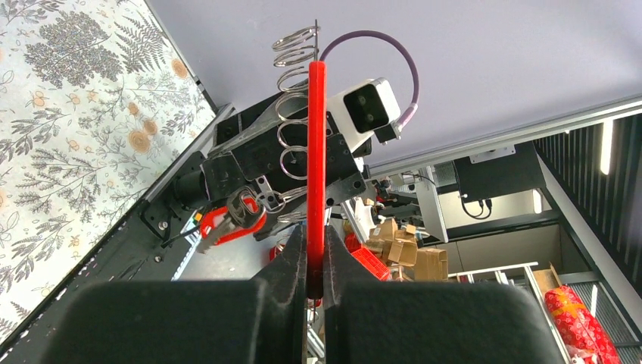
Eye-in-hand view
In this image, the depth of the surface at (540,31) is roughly 65 centimetres.
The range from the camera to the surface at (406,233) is 417 centimetres.
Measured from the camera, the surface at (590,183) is 409 centimetres away.
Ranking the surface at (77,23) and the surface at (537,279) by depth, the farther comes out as the surface at (537,279).
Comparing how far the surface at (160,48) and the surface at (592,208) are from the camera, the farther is the surface at (592,208).
